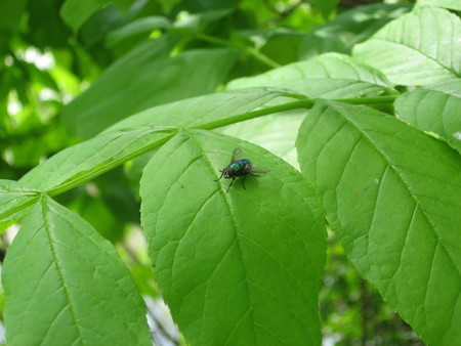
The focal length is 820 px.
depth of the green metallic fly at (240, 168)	16 cm
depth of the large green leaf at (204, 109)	18 cm
